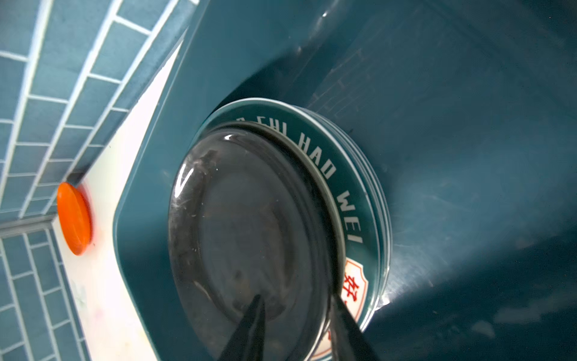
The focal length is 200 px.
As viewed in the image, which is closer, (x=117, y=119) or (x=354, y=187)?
(x=354, y=187)

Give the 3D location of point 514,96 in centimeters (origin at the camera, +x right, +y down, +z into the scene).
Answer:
(11.5, -4.6, 10.6)

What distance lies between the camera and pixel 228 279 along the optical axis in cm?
13.6

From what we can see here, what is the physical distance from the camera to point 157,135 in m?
0.15

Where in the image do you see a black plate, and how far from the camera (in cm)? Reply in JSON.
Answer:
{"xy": [250, 224], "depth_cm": 12.0}

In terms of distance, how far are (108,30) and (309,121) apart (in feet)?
0.88

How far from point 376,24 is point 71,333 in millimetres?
967

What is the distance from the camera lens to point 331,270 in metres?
0.10

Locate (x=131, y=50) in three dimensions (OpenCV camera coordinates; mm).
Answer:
(-201, -161, 253)

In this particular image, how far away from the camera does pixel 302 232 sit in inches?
3.91

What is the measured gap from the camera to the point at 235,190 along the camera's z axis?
0.12 metres

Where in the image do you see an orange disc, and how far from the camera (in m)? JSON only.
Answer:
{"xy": [74, 218], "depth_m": 0.450}

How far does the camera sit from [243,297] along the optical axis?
0.13 m

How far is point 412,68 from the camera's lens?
4.97 inches

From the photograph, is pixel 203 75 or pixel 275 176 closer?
pixel 275 176

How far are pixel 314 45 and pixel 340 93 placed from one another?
40 mm

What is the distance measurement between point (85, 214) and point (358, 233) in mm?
558

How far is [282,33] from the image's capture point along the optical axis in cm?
14.0

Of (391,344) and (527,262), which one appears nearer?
(527,262)

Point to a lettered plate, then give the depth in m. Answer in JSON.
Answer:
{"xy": [346, 187], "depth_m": 0.111}
